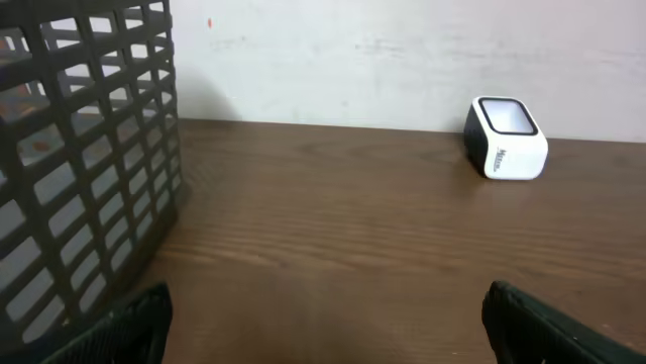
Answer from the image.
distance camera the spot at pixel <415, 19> Approximately 52 cm.
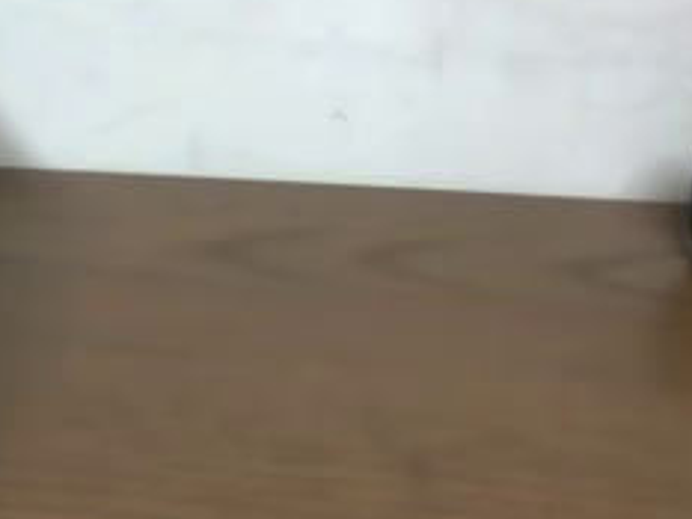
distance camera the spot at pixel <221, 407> Approximately 41 cm.
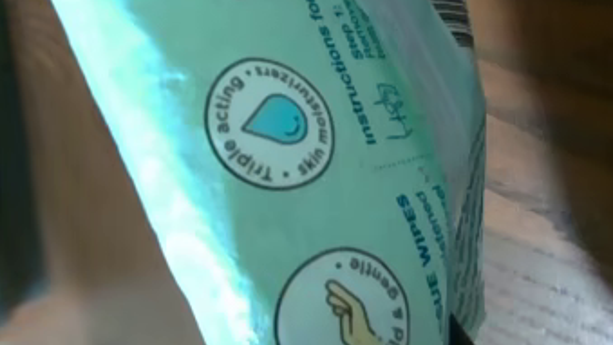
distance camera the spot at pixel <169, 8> Approximately 6 cm.
